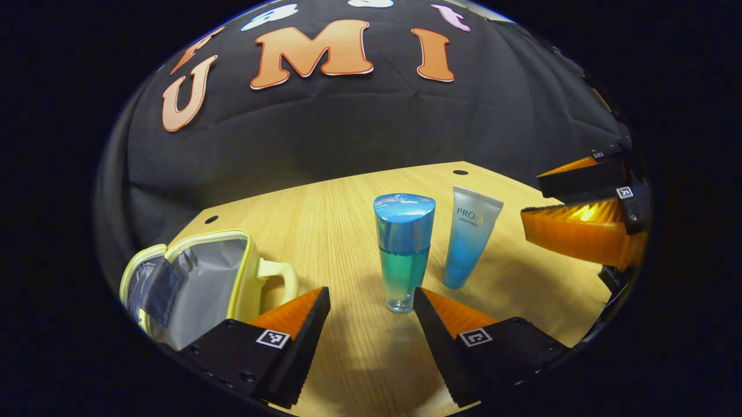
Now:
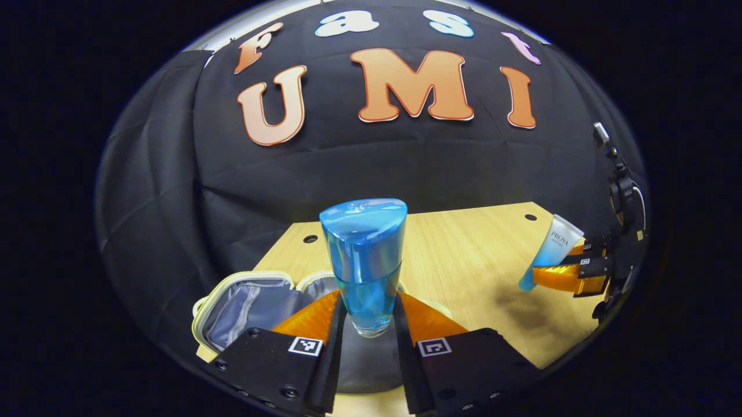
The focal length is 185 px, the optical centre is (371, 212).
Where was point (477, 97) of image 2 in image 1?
[380, 54]
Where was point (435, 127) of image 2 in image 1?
[329, 84]
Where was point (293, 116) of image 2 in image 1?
[196, 98]
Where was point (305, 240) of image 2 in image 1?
[206, 221]
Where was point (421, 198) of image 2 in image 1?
[324, 161]
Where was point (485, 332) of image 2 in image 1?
on the gripper
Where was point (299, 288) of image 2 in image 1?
[167, 258]
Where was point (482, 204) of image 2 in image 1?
[398, 166]
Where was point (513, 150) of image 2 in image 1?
[429, 103]
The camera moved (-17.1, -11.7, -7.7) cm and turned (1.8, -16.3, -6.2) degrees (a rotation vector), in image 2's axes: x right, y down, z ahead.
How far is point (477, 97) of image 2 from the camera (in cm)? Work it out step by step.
Same point in image 1: (380, 54)
Lens distortion: too large to triangulate
Estimated depth ≈ 43.3 cm
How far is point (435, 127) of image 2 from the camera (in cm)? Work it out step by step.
Same point in image 1: (329, 84)
Lens distortion: too large to triangulate
Estimated depth ≈ 53.8 cm
